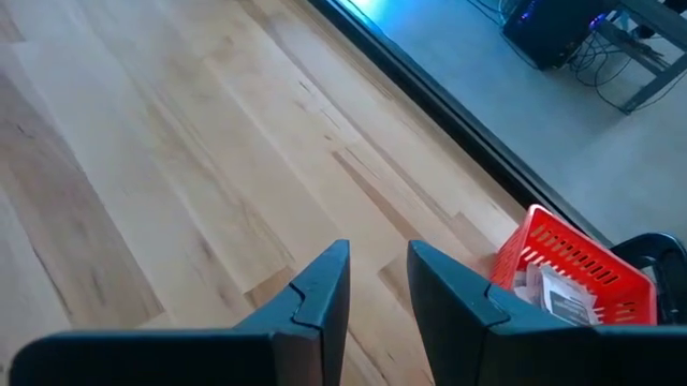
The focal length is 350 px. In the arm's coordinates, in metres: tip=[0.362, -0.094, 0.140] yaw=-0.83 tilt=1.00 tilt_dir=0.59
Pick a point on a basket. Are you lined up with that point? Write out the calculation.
Basket: at (544, 242)
Where the gripper would land if it went straight down: (315, 353)
Offset right in the image ≈ 0.188 m
Offset up in the image ≈ 0.091 m
Image right, in the arm's axes = (cos(yaw), sin(yaw)) = (cos(-0.83), sin(-0.83)) = (0.675, -0.738)
Image up, in the arm's axes = (-sin(yaw), cos(yaw)) = (0.738, 0.675)
Move = offset right · image right + offset up · image up = 0.188 · (0.675, -0.738) + 0.091 · (0.738, 0.675) = (0.194, -0.077) m
Goal = tip + move = (0.362, -0.094) + (0.194, -0.077) = (0.556, -0.171) m
Length of the move = √(0.194² + (-0.077)²) = 0.209 m
Lined up (within 0.02 m)? 0.209 ≥ 0.02, so no
